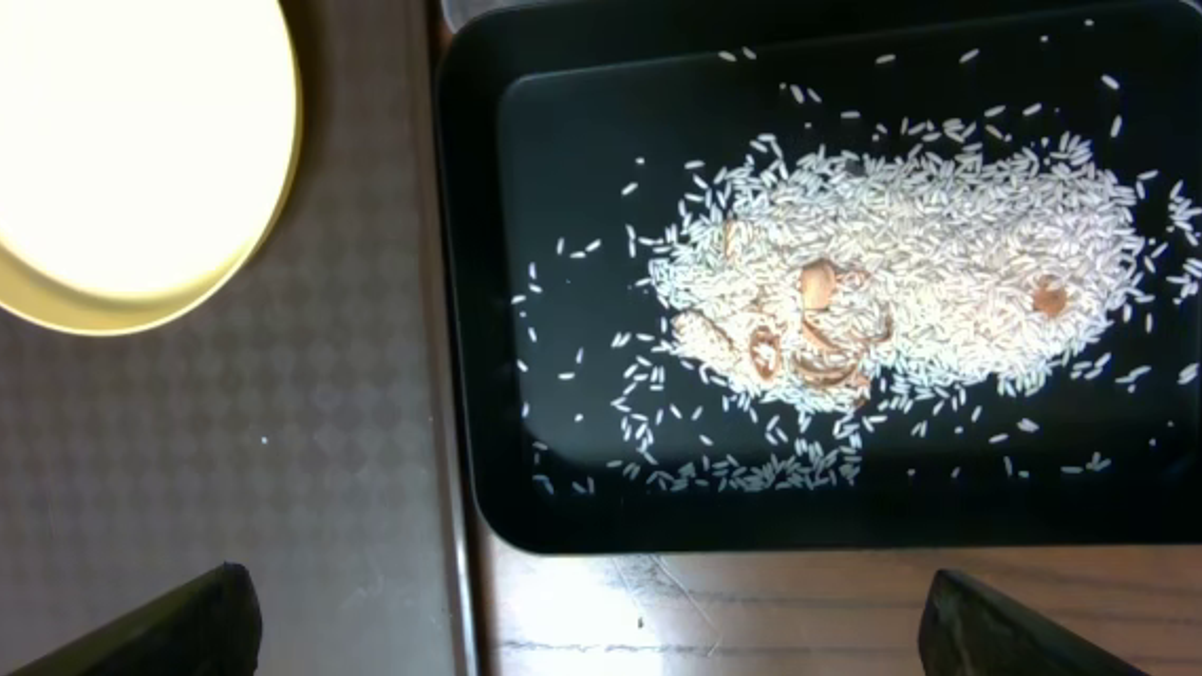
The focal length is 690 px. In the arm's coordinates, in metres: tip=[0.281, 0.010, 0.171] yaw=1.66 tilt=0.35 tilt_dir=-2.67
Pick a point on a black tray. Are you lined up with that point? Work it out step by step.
Black tray: pixel (584, 85)
Going straight down, the gripper lands at: (644, 417)
Error right in the picture ≈ -0.025 m
Error up in the picture ≈ 0.127 m
Picture right, in the arm's axes = (cos(yaw), sin(yaw)) = (cos(1.66), sin(1.66)) = (-0.089, 0.996)
Picture up, in the arm's axes = (-sin(yaw), cos(yaw)) = (-0.996, -0.089)
Move = error right × picture right + error up × picture up = -0.025 × (-0.089, 0.996) + 0.127 × (-0.996, -0.089) = (-0.124, -0.036) m
Target = tip + move = (0.281, 0.010) + (-0.124, -0.036) = (0.157, -0.026) m
Length of the move = √((-0.124)² + (-0.036)²) = 0.129 m
Lined up (within 0.02 m)? 0.129 ≥ 0.02, so no
